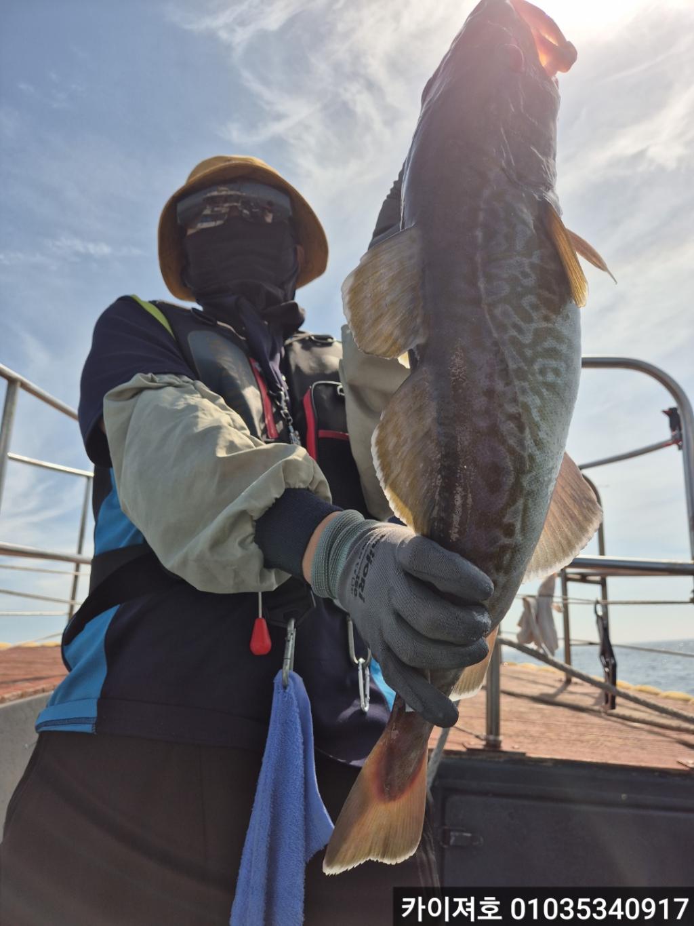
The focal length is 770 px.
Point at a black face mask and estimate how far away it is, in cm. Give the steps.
Position in the image: (242, 262)
Edges: (186, 262), (298, 262)
Span in the image = 298 - 186 = 112 px
True span: about 17.5 cm
Distance = focal length * true span / span in the image = 770 * 17.5 / 112 = 120.3 cm
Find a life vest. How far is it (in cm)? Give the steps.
Position in the image: (263, 424)
Edges: (68, 641), (307, 335)
Span in the image = sqrt((307 - 68)^2 + (641 - 335)^2) = 388 px
True span: about 50.8 cm
Distance = focal length * true span / span in the image = 770 * 50.8 / 388 = 100.8 cm
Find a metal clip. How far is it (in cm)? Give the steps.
Position in the image: (360, 667)
Edges: (348, 614), (367, 711)
Span in the image = sqrt((367 - 348)^2 + (711 - 614)^2) = 99 px
True span: about 11.8 cm
Distance = focal length * true span / span in the image = 770 * 11.8 / 99 = 91.8 cm
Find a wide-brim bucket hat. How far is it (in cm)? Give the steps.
Position in the image: (222, 175)
Edges: (159, 221), (314, 216)
Span in the image = sqrt((314 - 159)^2 + (221 - 216)^2) = 155 px
True span: about 26.4 cm
Distance = focal length * true span / span in the image = 770 * 26.4 / 155 = 131.1 cm
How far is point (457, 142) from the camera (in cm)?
66.9
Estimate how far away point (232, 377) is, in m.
0.98
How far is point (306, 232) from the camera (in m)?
1.35
